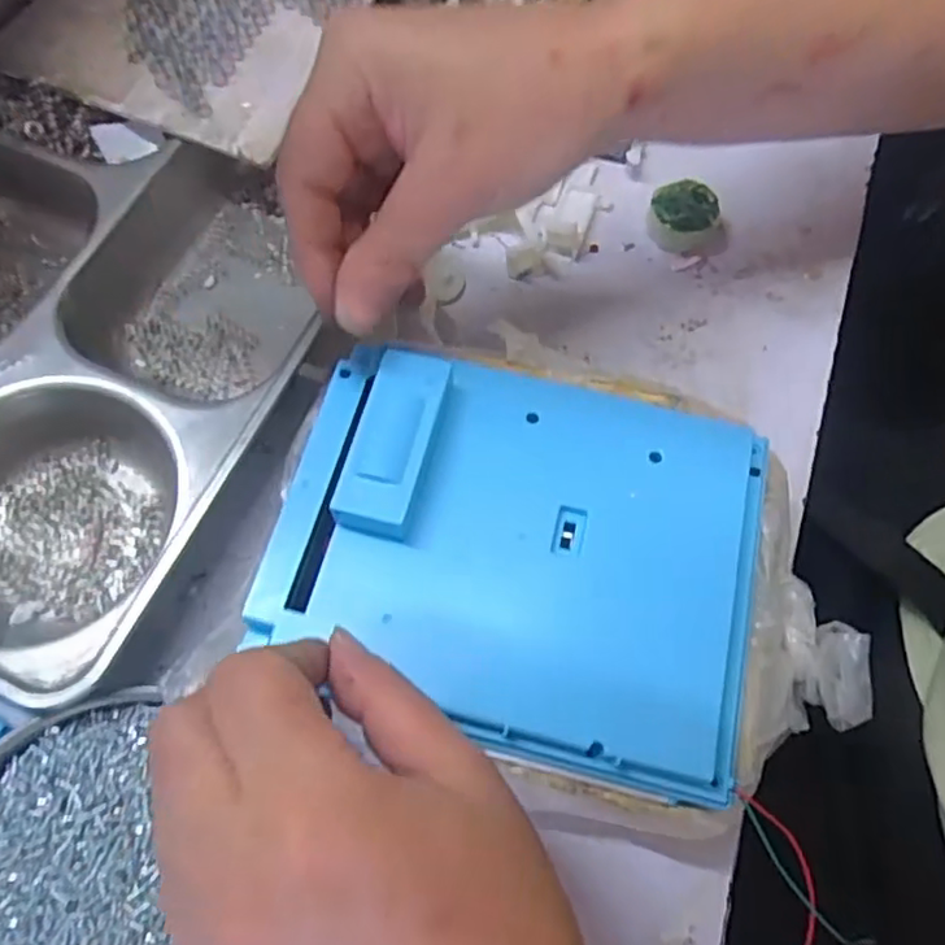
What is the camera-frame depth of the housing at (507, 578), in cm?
24.7
